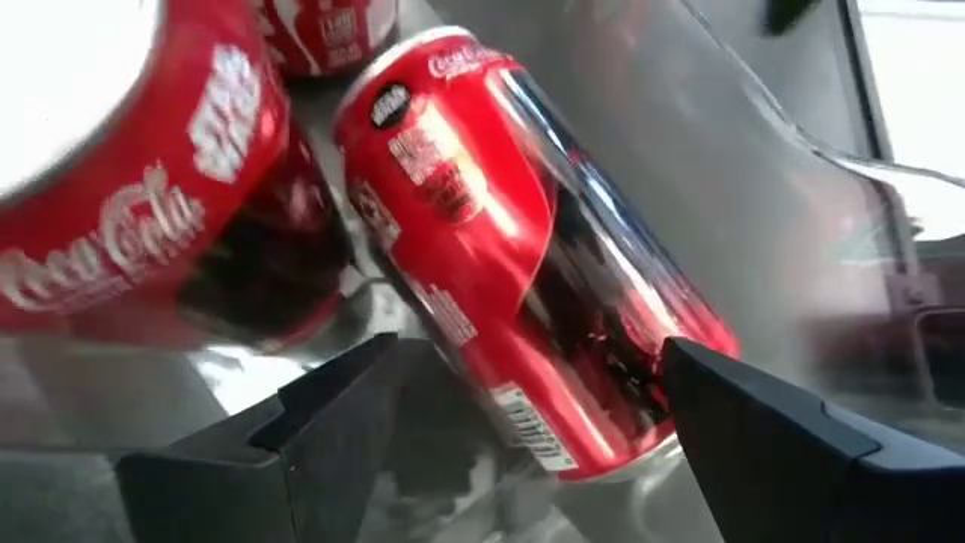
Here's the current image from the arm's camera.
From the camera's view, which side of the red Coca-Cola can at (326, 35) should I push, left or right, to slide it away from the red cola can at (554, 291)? right
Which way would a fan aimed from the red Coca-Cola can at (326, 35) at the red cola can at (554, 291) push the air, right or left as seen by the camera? right
